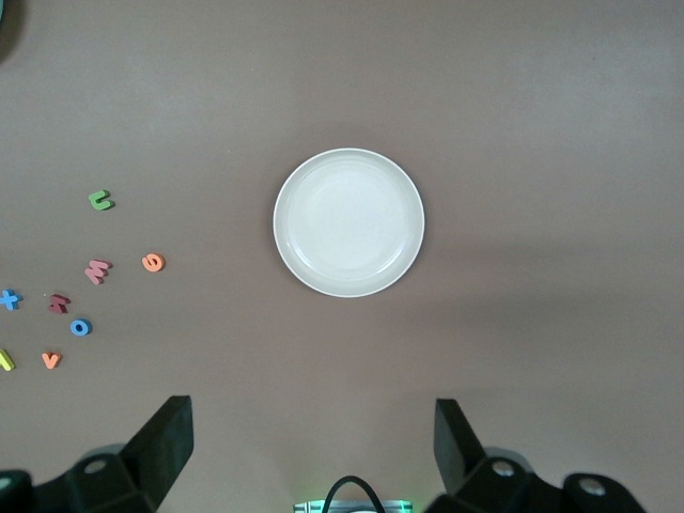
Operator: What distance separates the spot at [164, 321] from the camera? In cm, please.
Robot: 60.0 cm
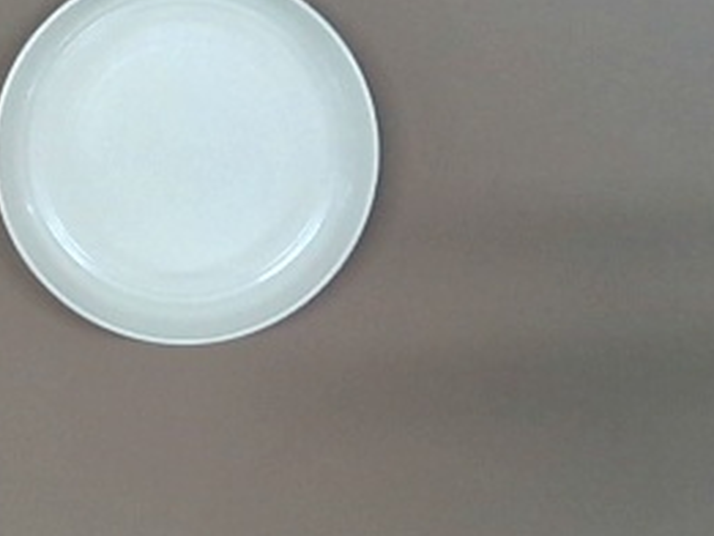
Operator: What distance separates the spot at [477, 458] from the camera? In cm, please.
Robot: 62.9 cm
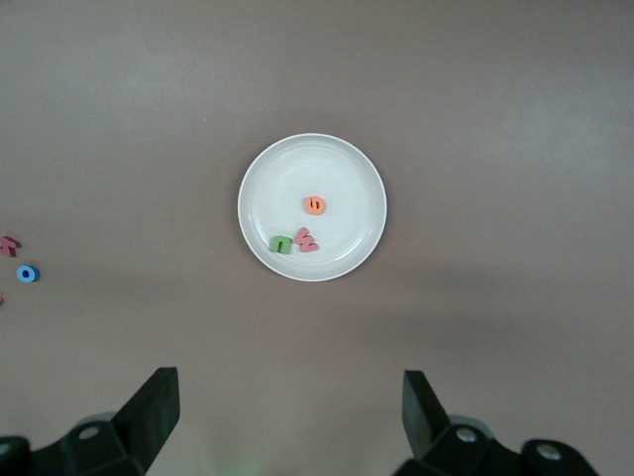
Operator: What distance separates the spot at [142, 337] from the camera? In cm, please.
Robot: 56.8 cm
